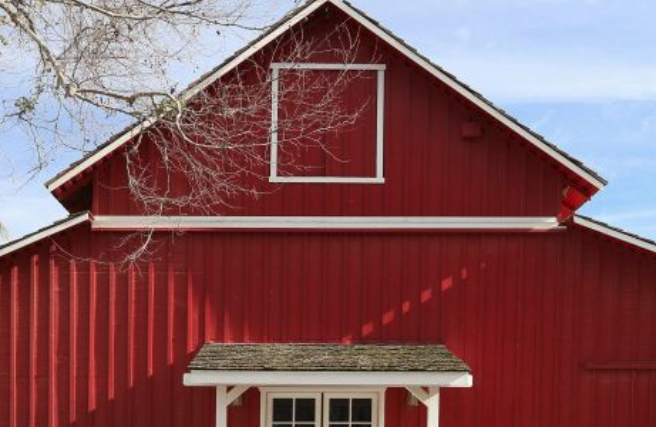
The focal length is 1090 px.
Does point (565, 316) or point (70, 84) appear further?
point (565, 316)

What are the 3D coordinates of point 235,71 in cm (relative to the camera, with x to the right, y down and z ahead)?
(-144, -220, 1687)

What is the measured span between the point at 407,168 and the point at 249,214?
8.47 ft

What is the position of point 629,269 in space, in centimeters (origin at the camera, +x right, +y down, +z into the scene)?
(481, 89, 1736)

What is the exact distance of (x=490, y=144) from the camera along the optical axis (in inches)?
676

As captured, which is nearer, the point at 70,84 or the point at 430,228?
the point at 70,84

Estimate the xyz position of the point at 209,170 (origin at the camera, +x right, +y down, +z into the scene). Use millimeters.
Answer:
(-1709, -629, 15722)

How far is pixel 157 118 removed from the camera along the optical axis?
1495 cm

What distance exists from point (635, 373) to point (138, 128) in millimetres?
8667

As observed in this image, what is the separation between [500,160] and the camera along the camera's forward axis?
17211 mm

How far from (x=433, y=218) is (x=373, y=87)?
7.42 feet

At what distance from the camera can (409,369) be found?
50.3 ft

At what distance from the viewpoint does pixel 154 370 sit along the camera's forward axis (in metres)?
16.9

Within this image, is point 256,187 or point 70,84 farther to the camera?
point 256,187

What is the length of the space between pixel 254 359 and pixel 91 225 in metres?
3.42

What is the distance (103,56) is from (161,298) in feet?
14.0

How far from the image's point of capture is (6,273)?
16.9 meters

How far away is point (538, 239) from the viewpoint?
17.3m

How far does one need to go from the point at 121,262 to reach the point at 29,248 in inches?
56.9

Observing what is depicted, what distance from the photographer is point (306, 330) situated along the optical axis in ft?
55.8

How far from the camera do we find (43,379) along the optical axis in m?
16.9
